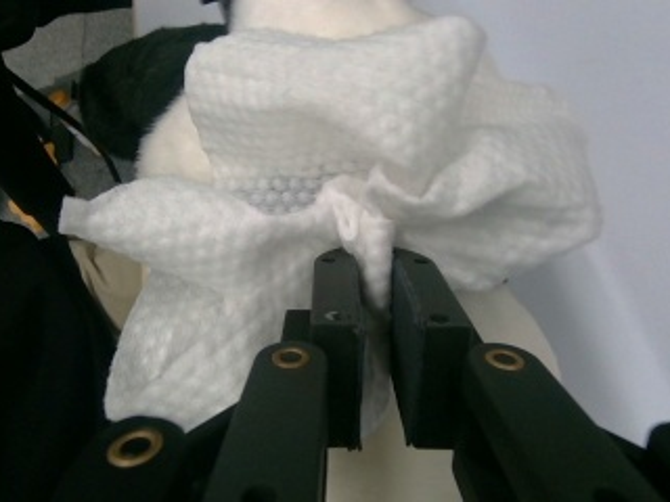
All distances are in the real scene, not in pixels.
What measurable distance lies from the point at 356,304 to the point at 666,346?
19.2cm

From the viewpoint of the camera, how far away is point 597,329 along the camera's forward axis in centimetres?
21.2

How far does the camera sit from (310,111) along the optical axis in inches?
4.09

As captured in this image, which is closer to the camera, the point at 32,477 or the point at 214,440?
the point at 214,440

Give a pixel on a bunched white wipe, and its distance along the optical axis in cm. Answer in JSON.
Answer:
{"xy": [342, 137], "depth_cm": 10.5}

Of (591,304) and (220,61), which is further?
(591,304)

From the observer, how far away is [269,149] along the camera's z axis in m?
0.12

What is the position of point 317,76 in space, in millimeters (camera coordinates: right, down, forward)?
(-4, -40, 104)

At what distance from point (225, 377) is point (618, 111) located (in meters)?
0.27

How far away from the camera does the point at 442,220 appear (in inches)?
4.26

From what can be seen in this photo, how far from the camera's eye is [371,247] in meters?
0.11

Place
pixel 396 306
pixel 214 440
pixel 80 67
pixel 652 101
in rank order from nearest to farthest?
pixel 214 440
pixel 396 306
pixel 652 101
pixel 80 67

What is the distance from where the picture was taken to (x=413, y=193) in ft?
0.33

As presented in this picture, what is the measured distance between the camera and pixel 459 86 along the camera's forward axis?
9.8 cm

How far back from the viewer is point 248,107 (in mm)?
113

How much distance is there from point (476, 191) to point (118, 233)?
84mm

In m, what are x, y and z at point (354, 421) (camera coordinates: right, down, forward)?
(0.003, 0.029, 0.078)

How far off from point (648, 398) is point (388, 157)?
180mm
